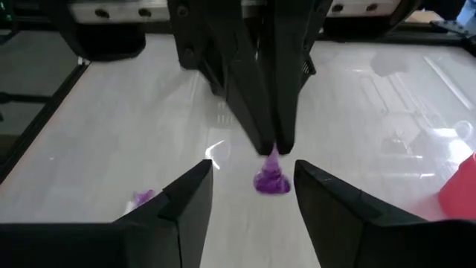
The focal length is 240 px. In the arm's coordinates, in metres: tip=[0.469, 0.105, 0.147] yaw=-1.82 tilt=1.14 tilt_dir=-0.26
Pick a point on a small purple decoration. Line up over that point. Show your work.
Small purple decoration: at (271, 182)
Where the gripper would land: (260, 174)
Offset right in the picture ~ 0.003 m
Offset up in the picture ~ -0.009 m
Picture right, in the arm's axes = (cos(yaw), sin(yaw)) = (cos(-1.82), sin(-1.82)) = (-0.247, -0.969)
Picture up, in the arm's axes = (-sin(yaw), cos(yaw)) = (0.969, -0.247)
Move = offset right * picture right + offset up * picture up = 0.003 * (-0.247, -0.969) + (-0.009) * (0.969, -0.247) = (-0.009, -0.001) m
Target = tip + move = (0.469, 0.105) + (-0.009, -0.001) = (0.460, 0.104) m
Length of the move = sqrt((-0.009)**2 + (-0.001)**2) = 0.009 m
Already lined up (within 0.02 m)? 0.009 < 0.02, so yes
